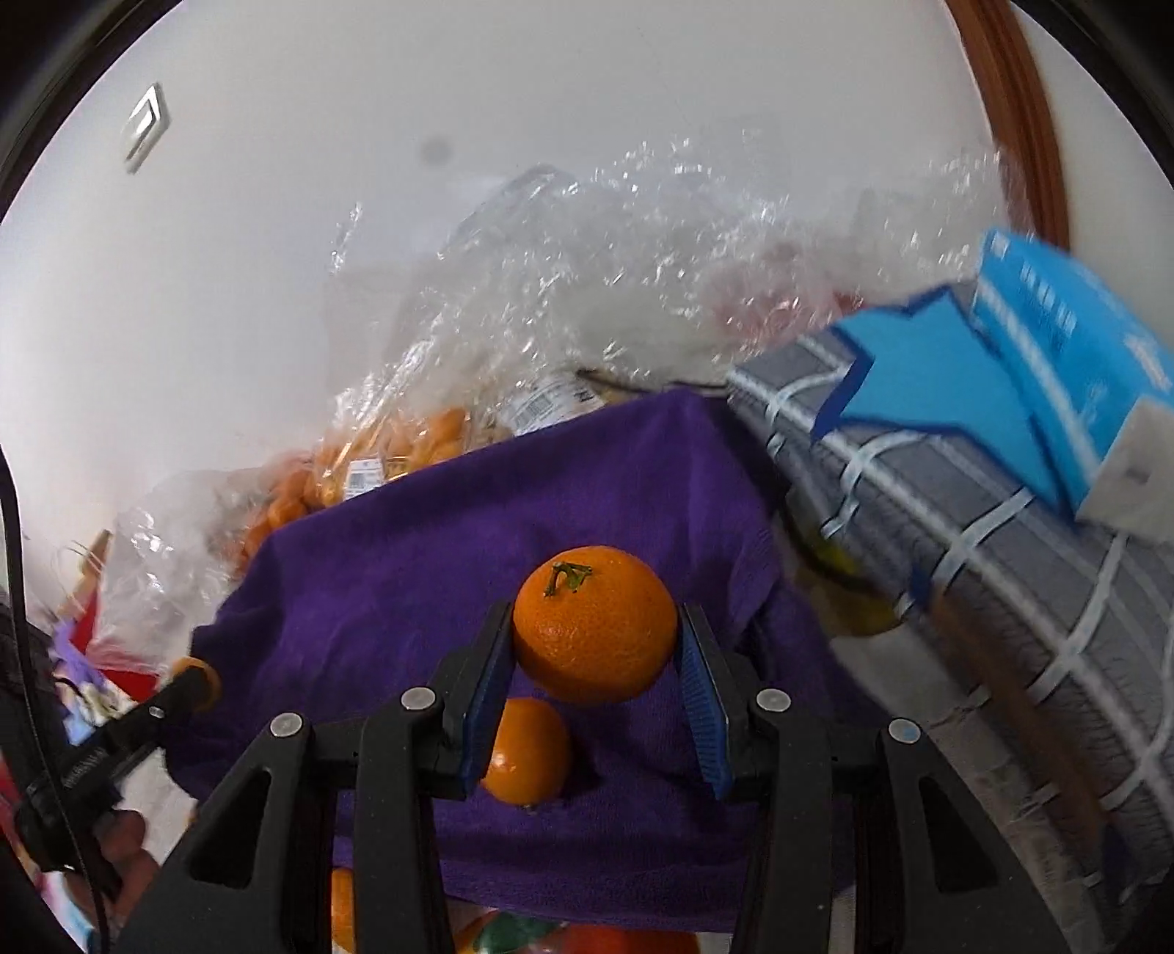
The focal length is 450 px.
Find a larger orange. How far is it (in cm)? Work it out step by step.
Pixel: (593, 614)
Opposite edges: (514, 625), (676, 625)
Apparent size = 676 − 514 = 162 px
Real size ≈ 3.8 cm
Distance = focal length × real size ÷ apparent size = 450 × 3.8 ÷ 162 = 10.6 cm
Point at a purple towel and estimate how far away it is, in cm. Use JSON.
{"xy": [344, 614], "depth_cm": 23.5}
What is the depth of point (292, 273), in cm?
30.6
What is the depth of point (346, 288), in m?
0.321
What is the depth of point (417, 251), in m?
0.303
